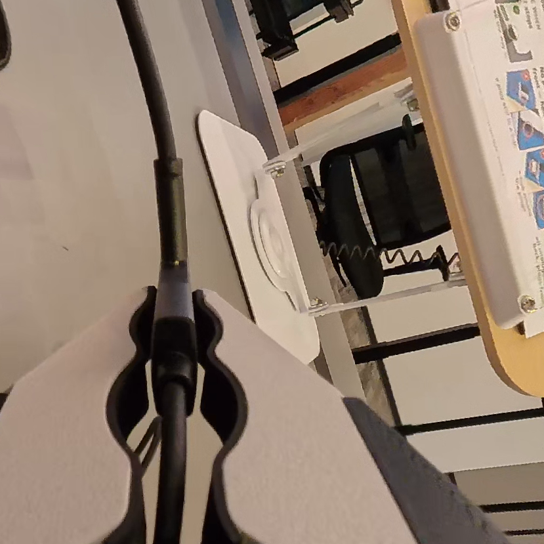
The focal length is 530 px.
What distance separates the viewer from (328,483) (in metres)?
0.077

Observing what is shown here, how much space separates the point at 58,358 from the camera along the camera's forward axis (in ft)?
0.314

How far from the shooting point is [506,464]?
15.213ft

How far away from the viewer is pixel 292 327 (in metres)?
0.487

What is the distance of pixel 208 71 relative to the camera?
492mm

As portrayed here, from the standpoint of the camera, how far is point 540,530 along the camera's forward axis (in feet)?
6.259

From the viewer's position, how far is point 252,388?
0.312 feet

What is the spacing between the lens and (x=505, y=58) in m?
0.434

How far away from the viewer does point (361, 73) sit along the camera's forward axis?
9.169 feet
